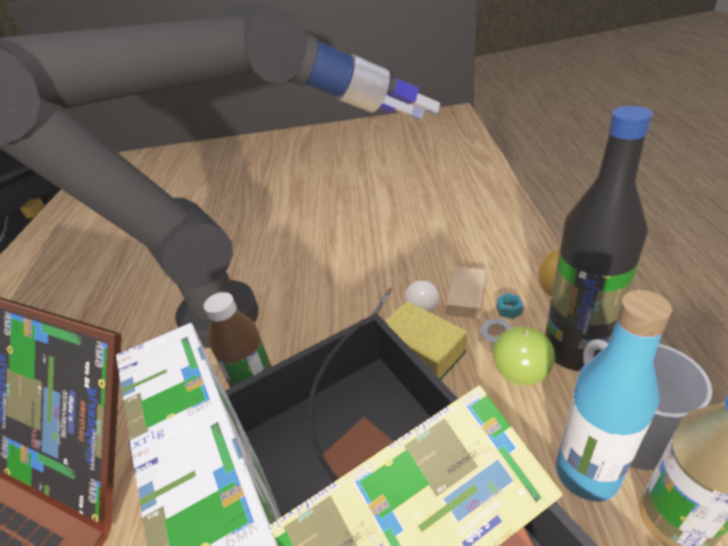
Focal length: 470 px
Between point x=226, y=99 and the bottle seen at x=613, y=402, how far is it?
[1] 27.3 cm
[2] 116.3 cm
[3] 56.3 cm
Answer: 2
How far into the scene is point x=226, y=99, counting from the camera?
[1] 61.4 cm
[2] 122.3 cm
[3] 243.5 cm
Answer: 2
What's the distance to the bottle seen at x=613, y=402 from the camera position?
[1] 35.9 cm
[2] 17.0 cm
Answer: 1
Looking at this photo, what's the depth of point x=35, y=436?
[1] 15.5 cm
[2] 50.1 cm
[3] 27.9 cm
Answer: 2
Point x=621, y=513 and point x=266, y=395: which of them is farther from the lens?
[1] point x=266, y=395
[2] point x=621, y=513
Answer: 1
